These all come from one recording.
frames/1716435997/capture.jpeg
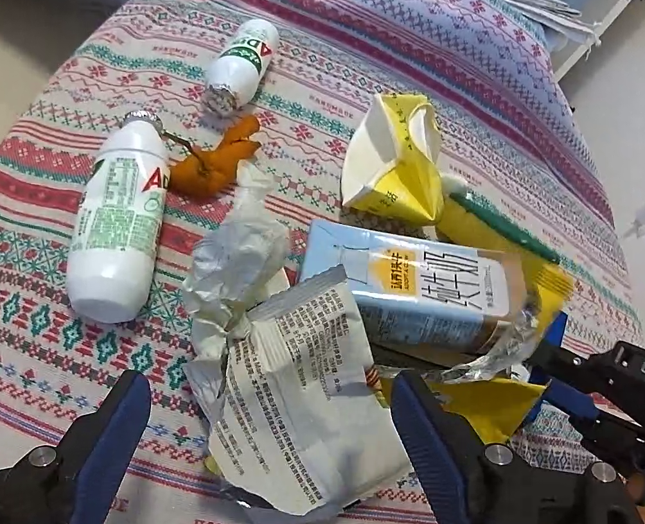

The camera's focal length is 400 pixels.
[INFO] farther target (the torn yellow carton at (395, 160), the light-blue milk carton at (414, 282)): torn yellow carton
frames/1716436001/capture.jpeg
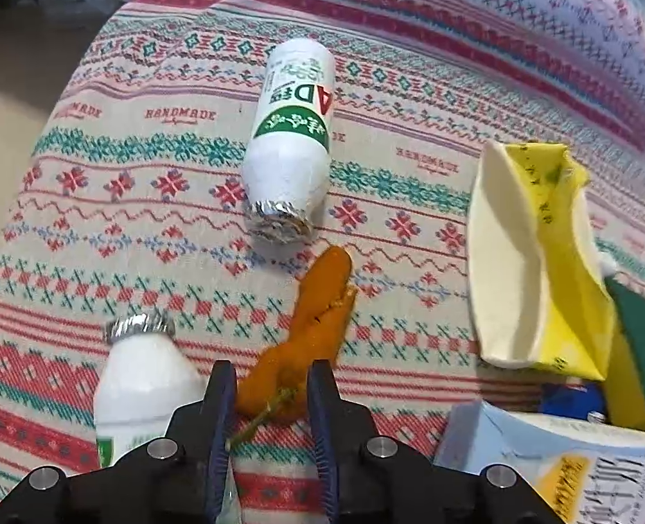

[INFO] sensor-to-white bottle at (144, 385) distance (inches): 4
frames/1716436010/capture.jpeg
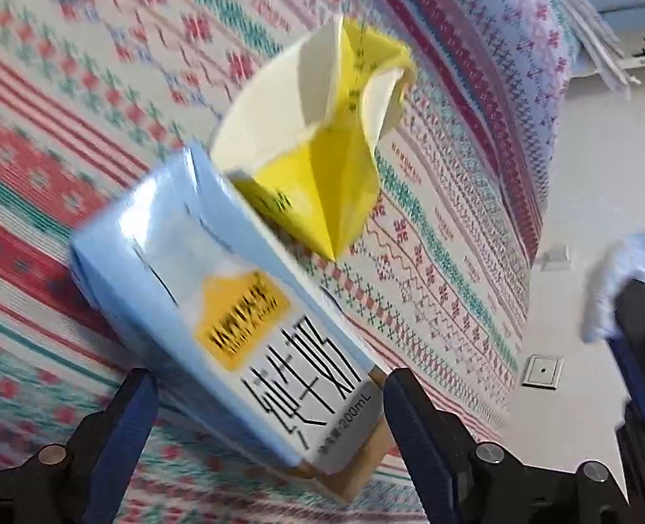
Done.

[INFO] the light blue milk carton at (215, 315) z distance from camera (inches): 4
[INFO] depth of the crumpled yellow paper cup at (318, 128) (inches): 6
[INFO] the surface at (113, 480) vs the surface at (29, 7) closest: surface at (113, 480)
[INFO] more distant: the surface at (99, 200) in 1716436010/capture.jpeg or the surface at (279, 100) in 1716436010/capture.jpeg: surface at (279, 100) in 1716436010/capture.jpeg
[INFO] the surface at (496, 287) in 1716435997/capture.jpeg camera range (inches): 8
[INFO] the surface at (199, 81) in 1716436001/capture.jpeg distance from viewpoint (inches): 8
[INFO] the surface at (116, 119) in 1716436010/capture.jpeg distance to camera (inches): 5
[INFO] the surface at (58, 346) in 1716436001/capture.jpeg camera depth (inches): 5
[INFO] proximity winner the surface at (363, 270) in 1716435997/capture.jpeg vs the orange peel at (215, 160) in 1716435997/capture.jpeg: surface at (363, 270) in 1716435997/capture.jpeg
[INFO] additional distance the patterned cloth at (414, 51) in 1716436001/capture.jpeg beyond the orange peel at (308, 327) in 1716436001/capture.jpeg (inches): 5
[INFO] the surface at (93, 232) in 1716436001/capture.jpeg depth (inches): 6
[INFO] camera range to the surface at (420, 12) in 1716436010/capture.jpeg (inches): 11
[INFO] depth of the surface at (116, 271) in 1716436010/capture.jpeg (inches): 3
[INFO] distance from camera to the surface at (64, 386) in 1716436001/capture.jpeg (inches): 5
